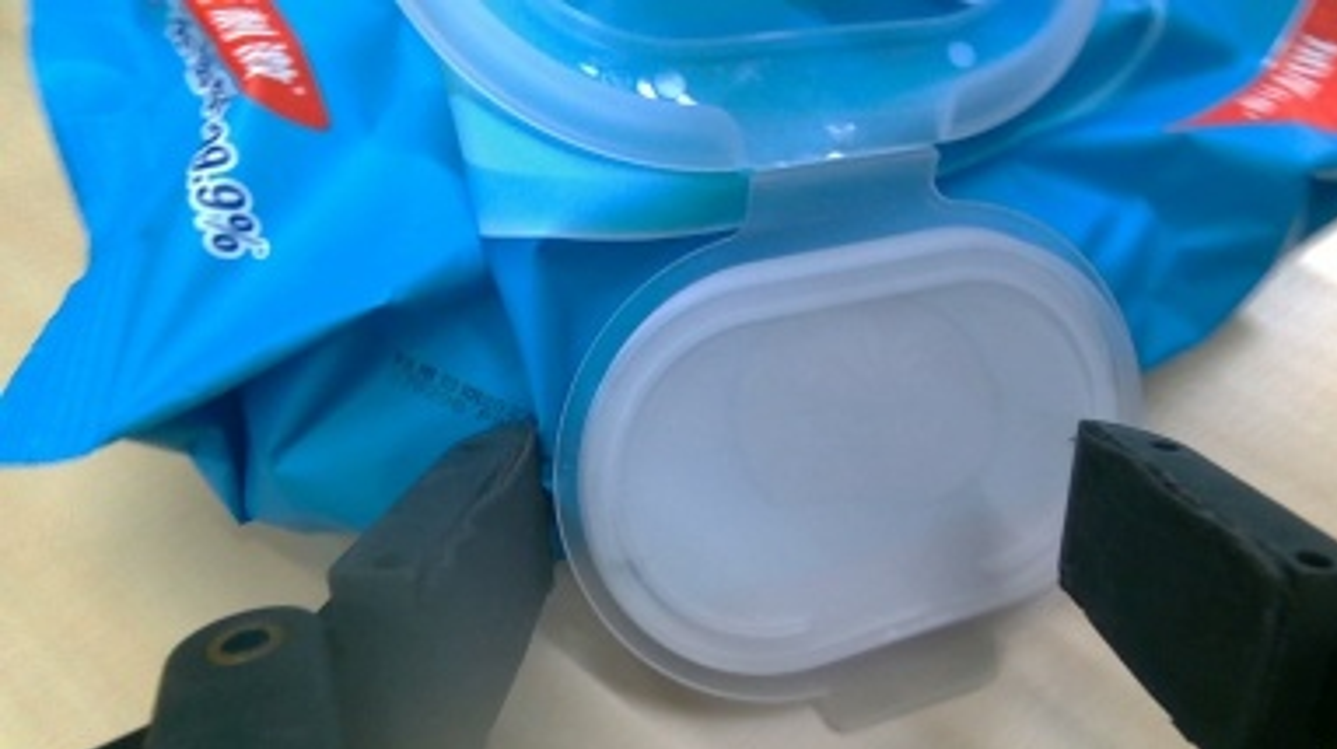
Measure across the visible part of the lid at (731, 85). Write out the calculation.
True size ~ 7.1 cm
Endpoints: (474, 85), (1051, 85)
Apparent size = 1051 - 474 = 577 px
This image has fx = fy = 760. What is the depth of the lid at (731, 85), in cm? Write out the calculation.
Depth = focal length * true size / apparent size = 760 * 7.1 / 577 = 9.4 cm
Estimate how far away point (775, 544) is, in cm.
9.6
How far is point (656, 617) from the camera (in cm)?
10.7
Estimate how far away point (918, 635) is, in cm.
11.0
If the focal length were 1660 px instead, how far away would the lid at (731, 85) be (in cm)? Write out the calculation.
Depth = focal length * true size / apparent size = 1660 * 7.1 / 577 = 20.4 cm
